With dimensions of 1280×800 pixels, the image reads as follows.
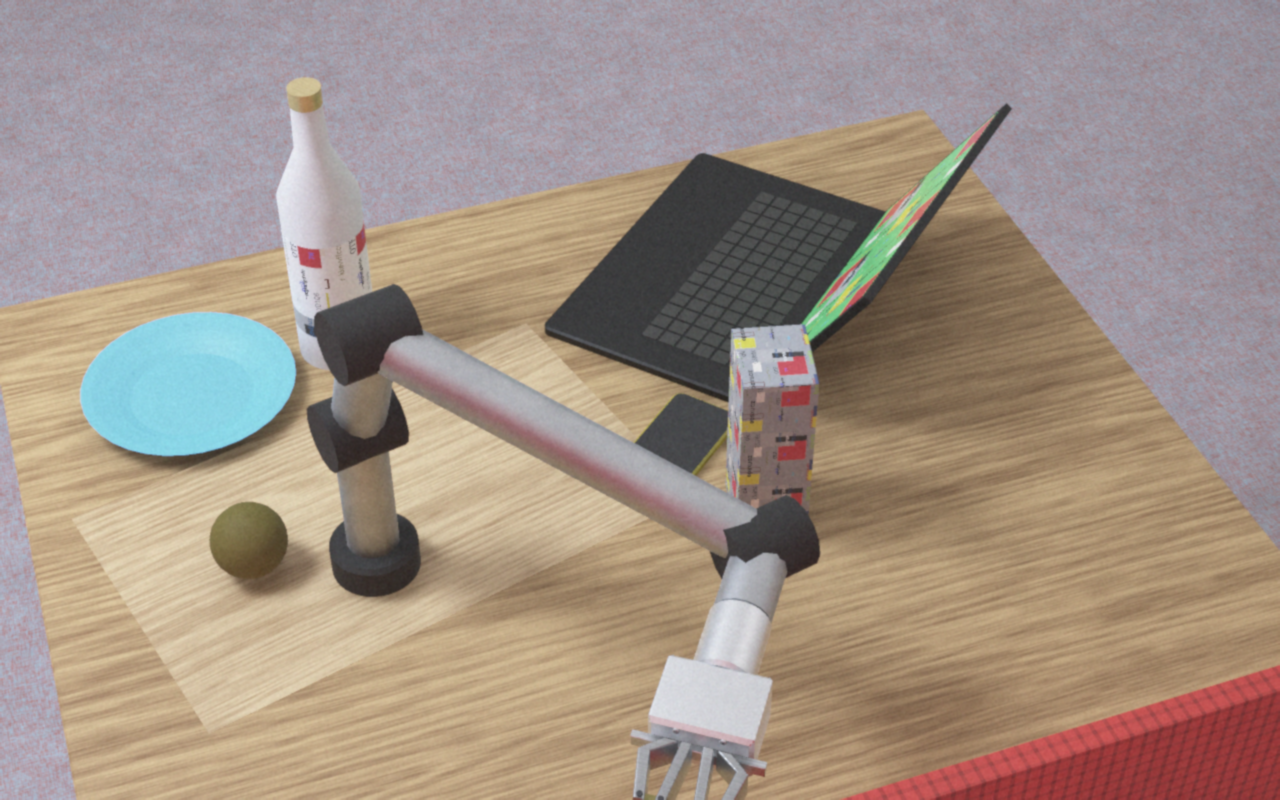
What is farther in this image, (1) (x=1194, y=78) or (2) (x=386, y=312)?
(1) (x=1194, y=78)

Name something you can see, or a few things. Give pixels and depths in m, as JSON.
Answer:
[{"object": "plate", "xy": [187, 383], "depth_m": 1.902}, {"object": "box", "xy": [771, 415], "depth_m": 1.650}]

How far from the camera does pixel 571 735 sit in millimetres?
1600

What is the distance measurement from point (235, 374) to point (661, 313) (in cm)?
41.8

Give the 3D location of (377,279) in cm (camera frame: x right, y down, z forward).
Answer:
(-26.7, -12.3, 202.2)

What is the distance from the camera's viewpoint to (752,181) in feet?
6.97

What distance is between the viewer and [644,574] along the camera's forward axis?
68.00 inches

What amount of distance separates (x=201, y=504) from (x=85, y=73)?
227.6 cm

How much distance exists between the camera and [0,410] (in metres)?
3.14

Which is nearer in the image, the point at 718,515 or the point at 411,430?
the point at 718,515

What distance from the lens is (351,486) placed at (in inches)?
64.40

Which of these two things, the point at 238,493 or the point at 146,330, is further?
the point at 146,330

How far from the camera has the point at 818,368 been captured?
1923 millimetres

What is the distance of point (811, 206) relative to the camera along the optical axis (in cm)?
209.1

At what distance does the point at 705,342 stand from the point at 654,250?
15.2 cm

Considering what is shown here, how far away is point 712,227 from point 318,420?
610 millimetres

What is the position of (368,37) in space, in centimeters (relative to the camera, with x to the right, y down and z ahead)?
(-53.7, -71.7, 393.0)

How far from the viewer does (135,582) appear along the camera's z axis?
67.74 inches
